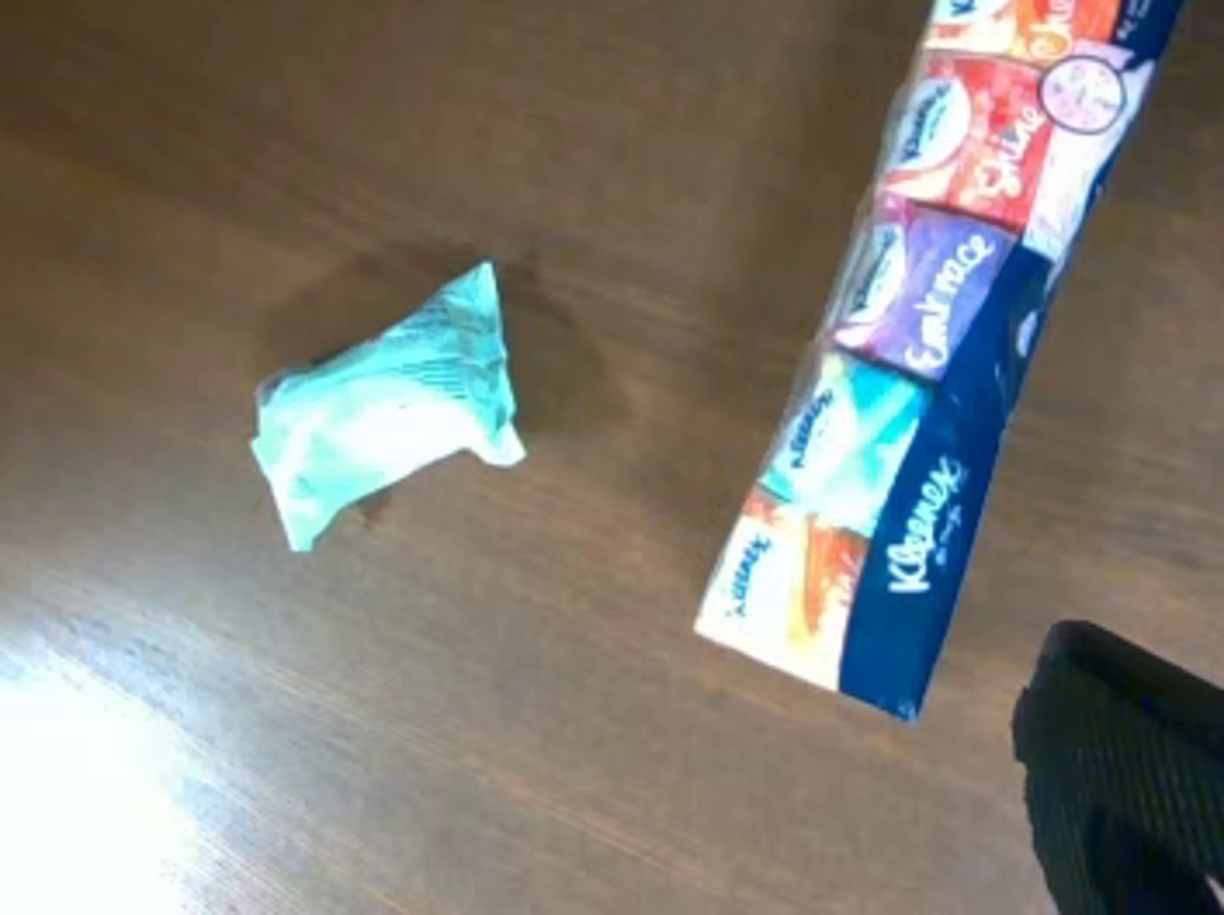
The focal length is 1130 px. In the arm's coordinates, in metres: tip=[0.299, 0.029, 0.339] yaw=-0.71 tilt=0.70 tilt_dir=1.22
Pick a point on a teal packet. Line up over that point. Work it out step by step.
Teal packet: pixel (400, 400)
Where the gripper would land: (728, 562)
Error right in the picture ~ -0.121 m
Error up in the picture ~ 0.058 m
Picture right, in the arm's axes = (cos(yaw), sin(yaw)) = (cos(-0.71), sin(-0.71)) = (0.758, -0.652)
Picture up, in the arm's axes = (-sin(yaw), cos(yaw)) = (0.652, 0.758)
Move = error right * picture right + error up * picture up = -0.121 * (0.758, -0.652) + 0.058 * (0.652, 0.758) = (-0.054, 0.123) m
New position = tip + move = (0.299, 0.029) + (-0.054, 0.123) = (0.245, 0.152) m
Distance to move = sqrt((-0.054)**2 + 0.123**2) = 0.134 m
Lined up already (within 0.02 m)? 0.134 >= 0.02, so no
